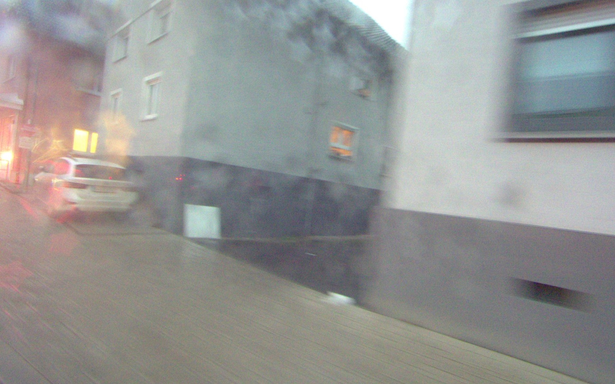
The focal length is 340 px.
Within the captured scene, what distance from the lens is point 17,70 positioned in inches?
636

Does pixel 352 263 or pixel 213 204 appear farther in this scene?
pixel 213 204

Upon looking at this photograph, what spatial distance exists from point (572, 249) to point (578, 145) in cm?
94

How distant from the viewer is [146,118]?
1052 centimetres

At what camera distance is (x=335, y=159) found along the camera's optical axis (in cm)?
1264

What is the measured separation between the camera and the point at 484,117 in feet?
12.6

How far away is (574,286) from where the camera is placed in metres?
3.18

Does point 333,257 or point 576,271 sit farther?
point 333,257

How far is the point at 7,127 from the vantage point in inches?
696

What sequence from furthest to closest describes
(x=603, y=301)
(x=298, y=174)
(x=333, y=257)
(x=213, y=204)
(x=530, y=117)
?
(x=298, y=174) → (x=213, y=204) → (x=333, y=257) → (x=530, y=117) → (x=603, y=301)

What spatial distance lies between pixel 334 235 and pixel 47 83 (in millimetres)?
15544

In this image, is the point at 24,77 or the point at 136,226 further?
the point at 24,77

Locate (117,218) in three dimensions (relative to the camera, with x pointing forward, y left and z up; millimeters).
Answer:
(8946, 5012, -685)

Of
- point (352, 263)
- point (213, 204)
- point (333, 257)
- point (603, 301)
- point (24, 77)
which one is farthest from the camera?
point (24, 77)

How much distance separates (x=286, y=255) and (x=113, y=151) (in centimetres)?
714

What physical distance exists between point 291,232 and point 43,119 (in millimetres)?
14172

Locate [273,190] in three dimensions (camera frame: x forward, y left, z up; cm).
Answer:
(1045, 105, 4)

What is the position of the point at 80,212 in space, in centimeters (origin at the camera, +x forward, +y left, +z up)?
(765, 513, -45)

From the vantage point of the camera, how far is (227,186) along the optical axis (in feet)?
30.4

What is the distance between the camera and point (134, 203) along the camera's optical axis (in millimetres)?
8455

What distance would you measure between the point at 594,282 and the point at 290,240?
26.4 ft

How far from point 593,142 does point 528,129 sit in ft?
1.86

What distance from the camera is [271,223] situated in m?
10.4
